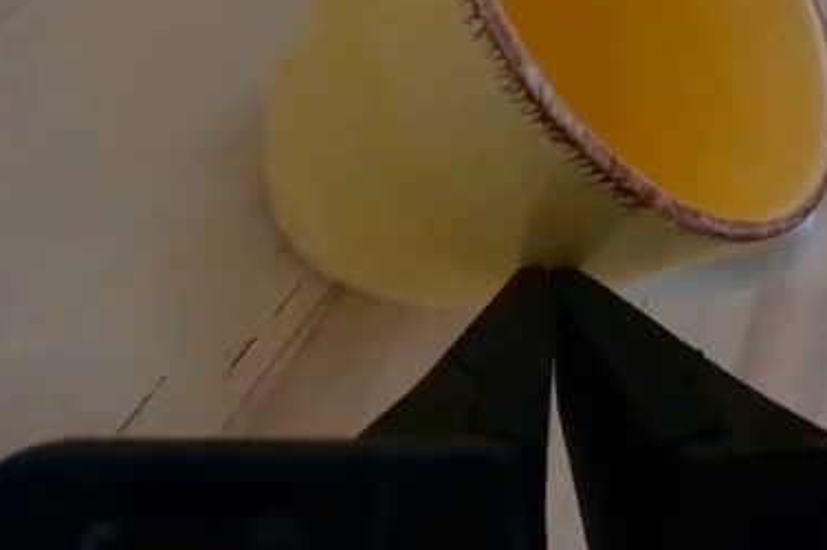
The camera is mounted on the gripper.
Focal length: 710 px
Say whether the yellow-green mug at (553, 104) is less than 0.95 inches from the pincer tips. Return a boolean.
False

